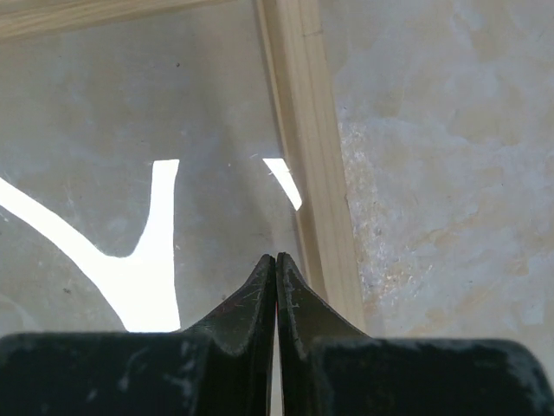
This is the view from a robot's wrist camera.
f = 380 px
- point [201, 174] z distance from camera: 15.9 cm
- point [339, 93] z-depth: 15.4 cm
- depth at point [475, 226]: 17.1 cm
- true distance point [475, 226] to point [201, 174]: 12.7 cm
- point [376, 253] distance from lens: 17.1 cm
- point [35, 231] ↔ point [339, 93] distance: 14.2 cm
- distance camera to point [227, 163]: 15.9 cm
